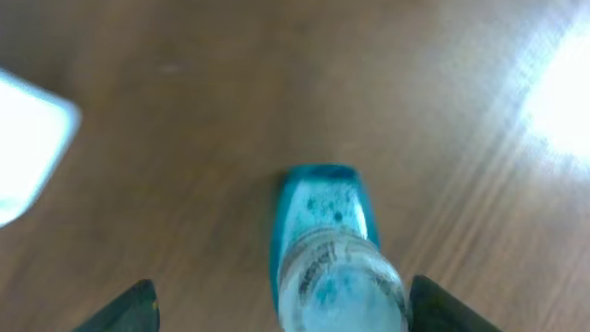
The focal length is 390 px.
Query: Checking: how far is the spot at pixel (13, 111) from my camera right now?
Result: 0.210 meters.
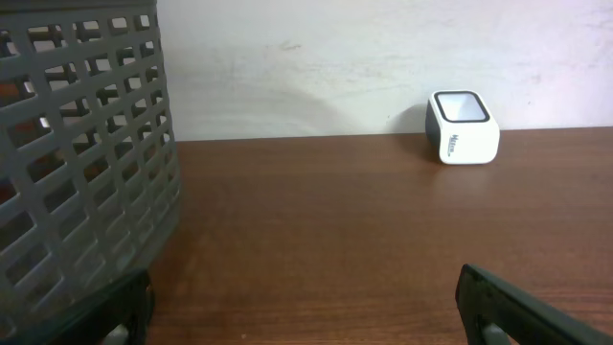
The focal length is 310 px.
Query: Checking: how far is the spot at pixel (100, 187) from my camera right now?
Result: 0.233 meters.
